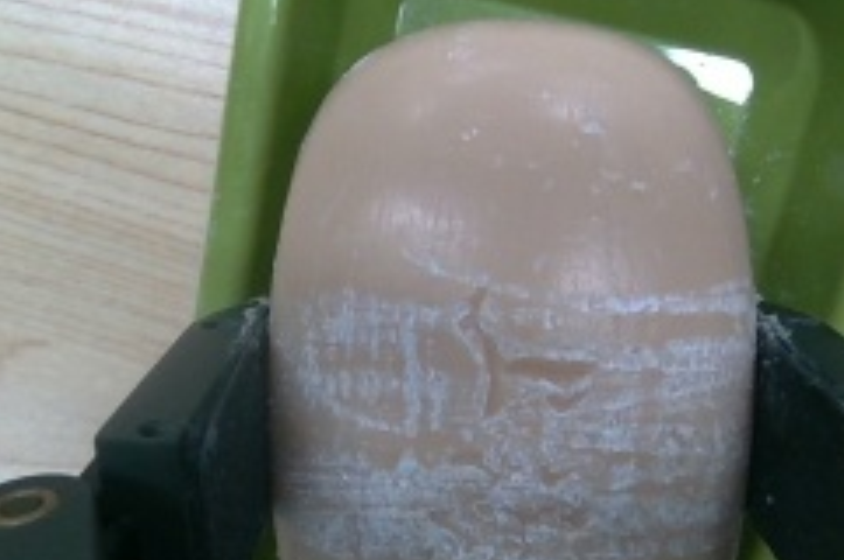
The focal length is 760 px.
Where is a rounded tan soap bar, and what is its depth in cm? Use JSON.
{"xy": [513, 285], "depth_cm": 7.2}
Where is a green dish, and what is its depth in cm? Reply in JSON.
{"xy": [796, 5], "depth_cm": 12.0}
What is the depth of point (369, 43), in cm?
12.5
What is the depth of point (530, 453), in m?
0.075
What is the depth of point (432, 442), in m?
0.076
